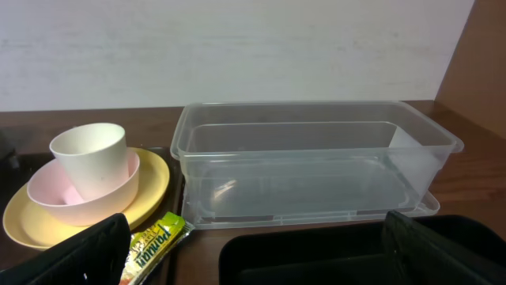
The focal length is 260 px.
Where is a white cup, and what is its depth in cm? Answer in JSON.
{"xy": [92, 166], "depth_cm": 28.4}
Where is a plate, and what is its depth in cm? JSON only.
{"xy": [32, 228], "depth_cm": 28.7}
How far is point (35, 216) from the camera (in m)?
0.299
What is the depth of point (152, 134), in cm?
49.1
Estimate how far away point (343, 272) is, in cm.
25.0
